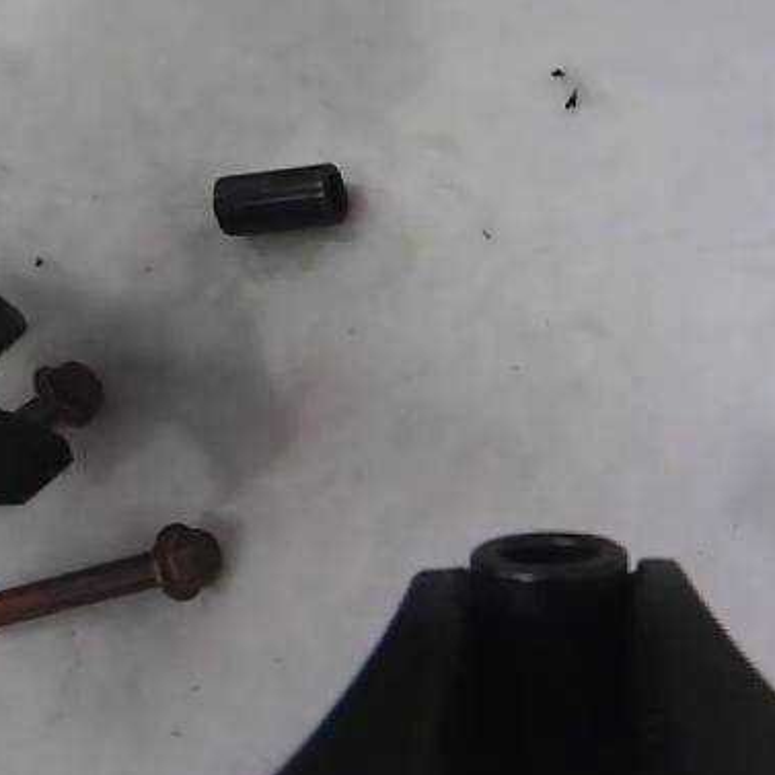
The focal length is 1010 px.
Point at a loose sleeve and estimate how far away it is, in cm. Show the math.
Pixel: (280, 202)
Opposite edges: (215, 209), (345, 193)
Size in pixels = sqrt((345 - 215)^2 + (209 - 193)^2) = 131 px
Physical size: about 3.5 cm
Distance = focal length * physical size / size in pixels = 1010 * 3.5 / 131 = 27.0 cm
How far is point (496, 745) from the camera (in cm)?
10.2
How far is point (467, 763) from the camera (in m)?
0.096
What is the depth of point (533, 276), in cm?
26.3
